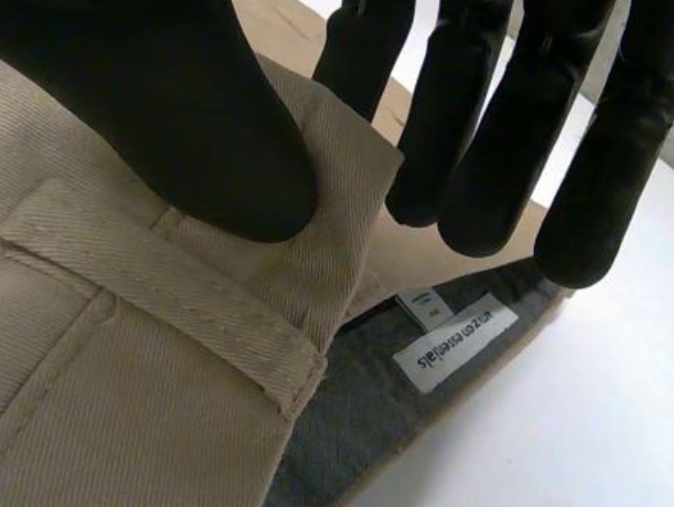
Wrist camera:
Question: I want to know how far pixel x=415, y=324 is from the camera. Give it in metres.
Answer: around 0.217 metres

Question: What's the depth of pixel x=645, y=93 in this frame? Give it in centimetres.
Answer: around 11.0 centimetres

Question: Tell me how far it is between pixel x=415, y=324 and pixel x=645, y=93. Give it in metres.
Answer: around 0.125 metres

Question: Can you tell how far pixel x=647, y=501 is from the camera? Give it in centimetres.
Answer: around 20.6 centimetres

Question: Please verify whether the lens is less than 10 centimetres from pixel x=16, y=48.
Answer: yes

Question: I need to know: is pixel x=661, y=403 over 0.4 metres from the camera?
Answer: no

